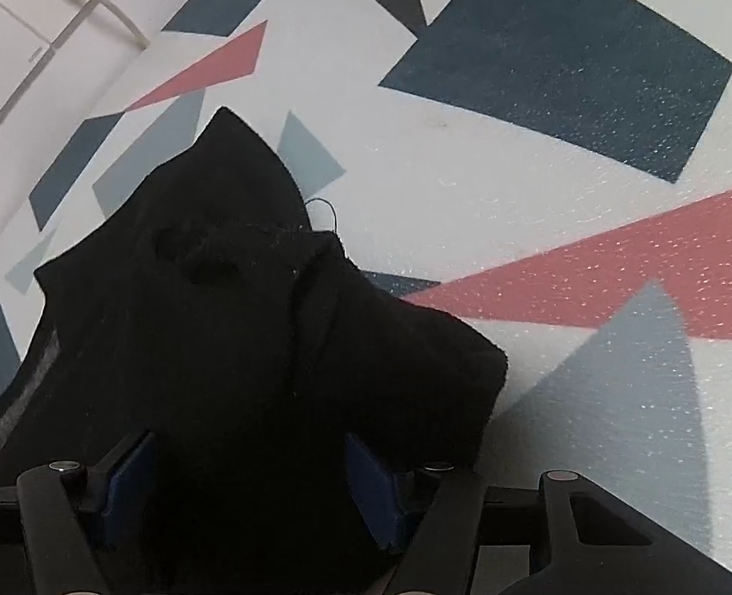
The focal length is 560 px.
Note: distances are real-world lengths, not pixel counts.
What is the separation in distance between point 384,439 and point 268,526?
0.034 metres

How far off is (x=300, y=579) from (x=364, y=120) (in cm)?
18.8

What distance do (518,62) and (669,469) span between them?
163 millimetres

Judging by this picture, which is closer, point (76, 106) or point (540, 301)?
point (540, 301)

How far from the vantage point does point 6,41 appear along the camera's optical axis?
1.166 ft

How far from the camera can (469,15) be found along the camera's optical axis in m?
0.245

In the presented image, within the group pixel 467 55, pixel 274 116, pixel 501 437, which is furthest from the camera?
pixel 274 116

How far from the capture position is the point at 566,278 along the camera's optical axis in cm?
17.0

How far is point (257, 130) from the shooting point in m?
0.283

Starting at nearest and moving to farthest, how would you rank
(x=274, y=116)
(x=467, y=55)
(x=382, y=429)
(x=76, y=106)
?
(x=382, y=429) → (x=467, y=55) → (x=274, y=116) → (x=76, y=106)

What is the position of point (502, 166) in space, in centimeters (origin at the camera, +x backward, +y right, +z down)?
(-20.0, 5.0, -4.6)

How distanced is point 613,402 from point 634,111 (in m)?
0.102

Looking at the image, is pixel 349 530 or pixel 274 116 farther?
pixel 274 116

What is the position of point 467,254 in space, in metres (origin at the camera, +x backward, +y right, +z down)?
(-0.192, 0.034, -0.014)

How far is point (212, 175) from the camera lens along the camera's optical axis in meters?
0.222

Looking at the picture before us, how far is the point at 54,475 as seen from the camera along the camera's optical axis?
8.4 centimetres

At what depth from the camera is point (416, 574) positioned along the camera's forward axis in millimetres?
66

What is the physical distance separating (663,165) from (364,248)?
4.44 inches

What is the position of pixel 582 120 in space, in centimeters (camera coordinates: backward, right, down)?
(-19.1, 8.0, -6.2)

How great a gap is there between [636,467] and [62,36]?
0.473m

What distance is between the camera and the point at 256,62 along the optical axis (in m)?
0.318

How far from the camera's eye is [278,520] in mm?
124

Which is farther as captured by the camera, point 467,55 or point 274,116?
point 274,116
